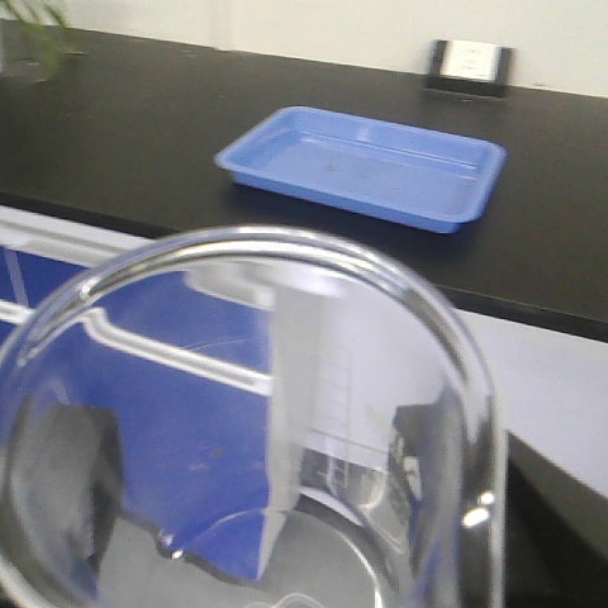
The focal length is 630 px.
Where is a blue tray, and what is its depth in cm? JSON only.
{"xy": [360, 166], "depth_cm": 89.2}
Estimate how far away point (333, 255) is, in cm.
11.6
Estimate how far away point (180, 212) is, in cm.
77.1
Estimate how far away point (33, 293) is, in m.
0.922
